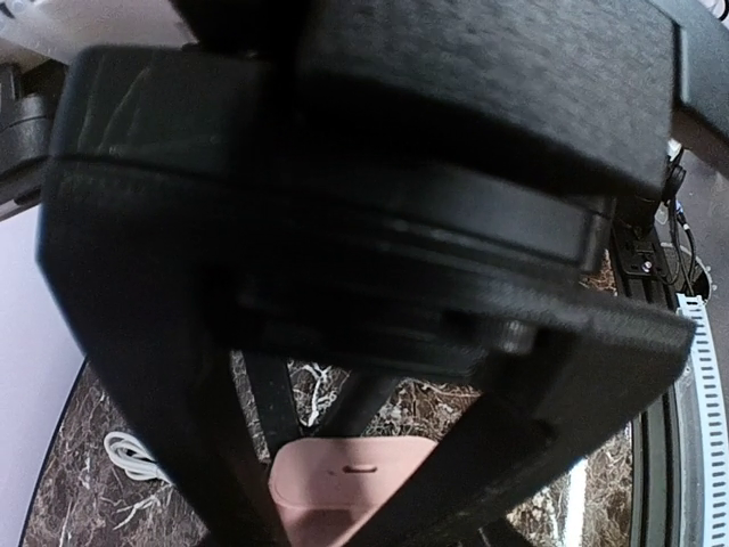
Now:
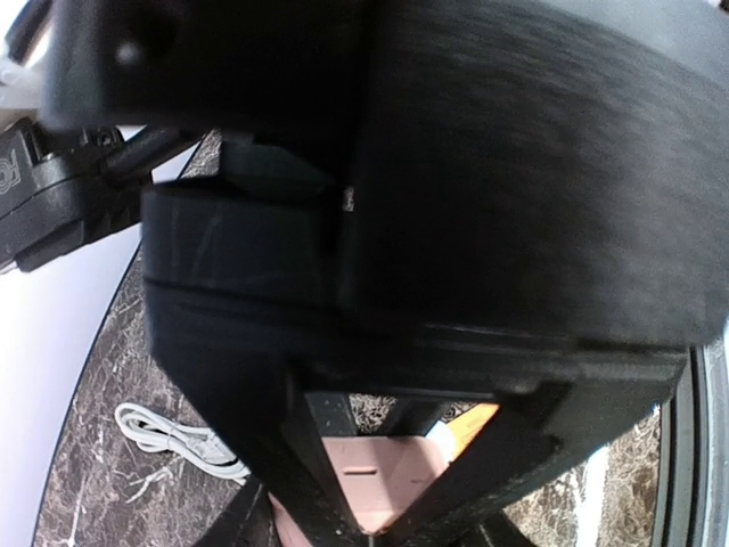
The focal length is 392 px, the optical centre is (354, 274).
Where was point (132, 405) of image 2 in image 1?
[121, 433]
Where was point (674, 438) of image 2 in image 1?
[647, 463]
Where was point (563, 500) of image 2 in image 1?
[540, 525]
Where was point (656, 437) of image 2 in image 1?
[629, 463]
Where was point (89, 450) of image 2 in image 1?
[75, 477]
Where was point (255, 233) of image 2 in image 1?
moved
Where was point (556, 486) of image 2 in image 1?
[533, 511]
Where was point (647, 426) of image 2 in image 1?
[620, 453]
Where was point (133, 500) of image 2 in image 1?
[120, 527]
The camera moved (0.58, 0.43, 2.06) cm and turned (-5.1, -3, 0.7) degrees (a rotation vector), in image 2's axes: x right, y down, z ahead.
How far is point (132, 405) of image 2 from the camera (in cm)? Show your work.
In image 1: (121, 433)
Lens distortion: too large to triangulate
Depth ≈ 36.8 cm
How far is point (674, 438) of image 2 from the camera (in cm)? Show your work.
In image 1: (647, 463)
Lens distortion: too large to triangulate
Depth ≈ 25.4 cm
